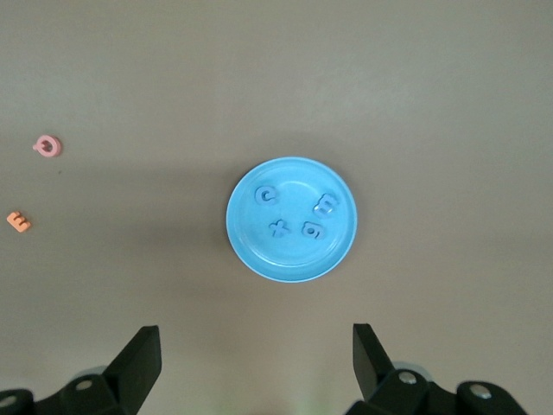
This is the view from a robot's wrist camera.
Set the gripper width for the blue plate: how wide is it? In mm, please. Return JSON.
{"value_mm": 197}
